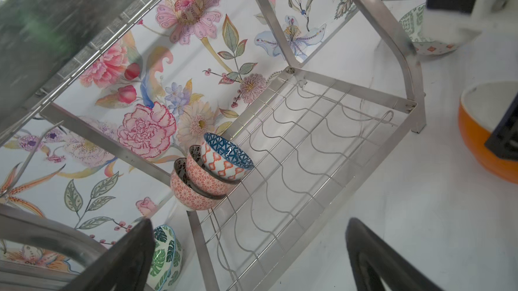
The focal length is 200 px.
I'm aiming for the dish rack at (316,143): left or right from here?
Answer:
right
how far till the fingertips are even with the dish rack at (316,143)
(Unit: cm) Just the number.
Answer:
25.8
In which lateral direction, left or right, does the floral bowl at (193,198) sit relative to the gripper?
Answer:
left
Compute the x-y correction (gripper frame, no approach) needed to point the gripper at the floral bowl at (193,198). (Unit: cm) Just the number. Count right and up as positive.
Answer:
-9.6, -17.4
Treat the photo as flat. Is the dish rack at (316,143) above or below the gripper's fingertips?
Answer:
above
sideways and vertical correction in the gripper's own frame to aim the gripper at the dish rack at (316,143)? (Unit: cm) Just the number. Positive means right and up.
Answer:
12.7, -12.4
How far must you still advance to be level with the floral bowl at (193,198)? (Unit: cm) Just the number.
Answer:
17.8
